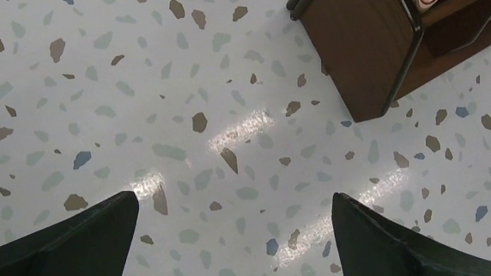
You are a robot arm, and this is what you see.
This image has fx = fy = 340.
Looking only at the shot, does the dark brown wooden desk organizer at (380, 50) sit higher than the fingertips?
Yes.
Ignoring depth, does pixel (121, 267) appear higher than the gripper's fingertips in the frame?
No.
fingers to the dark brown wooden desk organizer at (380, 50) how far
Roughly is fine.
17 cm away.
